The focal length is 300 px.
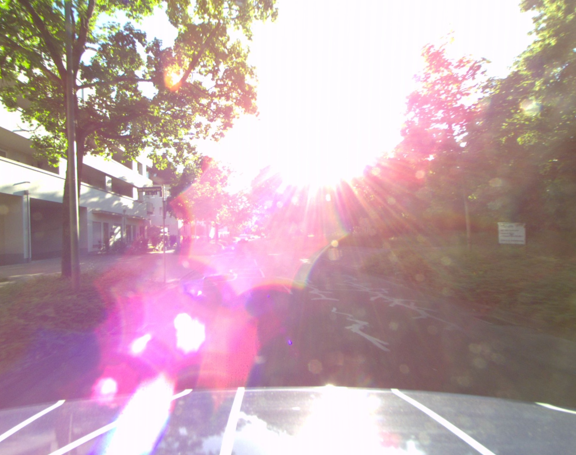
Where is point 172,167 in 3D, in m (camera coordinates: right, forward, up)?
(-4.46, 11.01, 2.30)

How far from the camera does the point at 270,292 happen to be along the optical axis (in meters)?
8.49

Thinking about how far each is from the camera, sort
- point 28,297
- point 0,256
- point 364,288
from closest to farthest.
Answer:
point 28,297, point 364,288, point 0,256

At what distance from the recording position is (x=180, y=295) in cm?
804

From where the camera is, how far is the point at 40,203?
661 inches

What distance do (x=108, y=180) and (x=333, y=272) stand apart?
851 inches

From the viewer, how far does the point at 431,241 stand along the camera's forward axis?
26.0 m

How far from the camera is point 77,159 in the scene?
20.1 feet

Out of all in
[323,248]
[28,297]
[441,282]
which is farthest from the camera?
[323,248]

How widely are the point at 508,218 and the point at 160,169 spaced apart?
1452 cm

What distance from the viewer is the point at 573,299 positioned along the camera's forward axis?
5.60m

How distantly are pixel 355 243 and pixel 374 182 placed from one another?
8.39 metres

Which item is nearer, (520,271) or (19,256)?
(520,271)

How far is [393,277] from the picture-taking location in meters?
10.9

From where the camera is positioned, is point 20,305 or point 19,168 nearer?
point 20,305

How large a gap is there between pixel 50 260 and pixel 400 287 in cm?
1983

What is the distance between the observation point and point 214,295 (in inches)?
316

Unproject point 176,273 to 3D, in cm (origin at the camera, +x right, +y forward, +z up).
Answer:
(-491, 1241, -202)

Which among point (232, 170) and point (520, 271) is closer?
point (520, 271)

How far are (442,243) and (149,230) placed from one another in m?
29.7

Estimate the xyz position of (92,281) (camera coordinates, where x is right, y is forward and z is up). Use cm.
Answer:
(-477, 659, -130)

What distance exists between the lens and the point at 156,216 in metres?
48.9

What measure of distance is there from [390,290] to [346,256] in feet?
34.5
